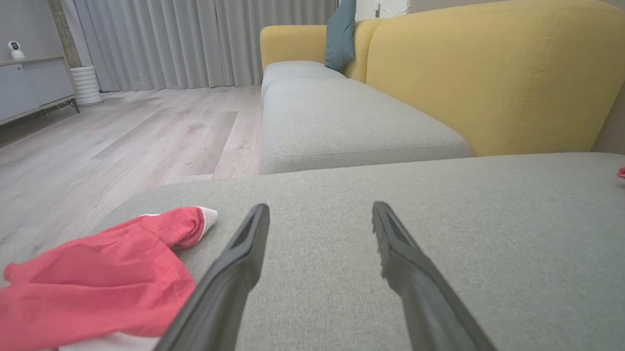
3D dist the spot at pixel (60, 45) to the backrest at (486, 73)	355 cm
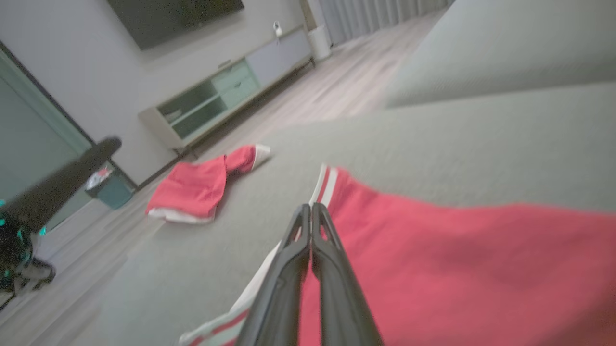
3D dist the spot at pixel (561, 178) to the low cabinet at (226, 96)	236 cm
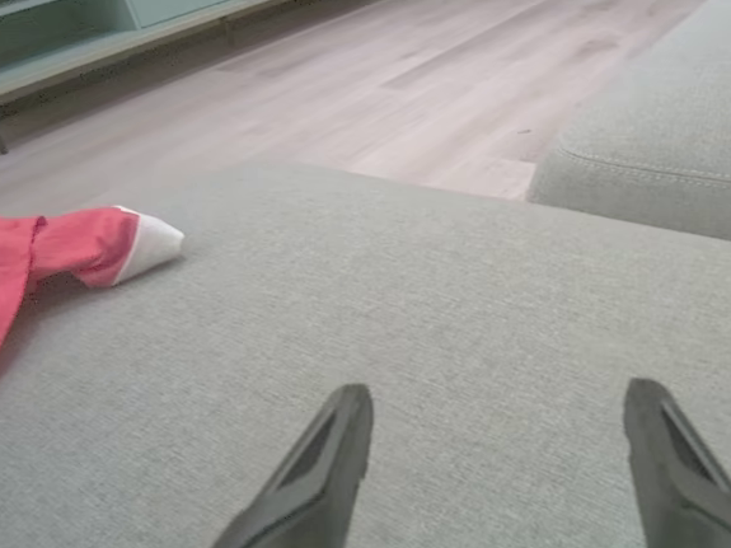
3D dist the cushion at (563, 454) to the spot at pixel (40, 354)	27 cm
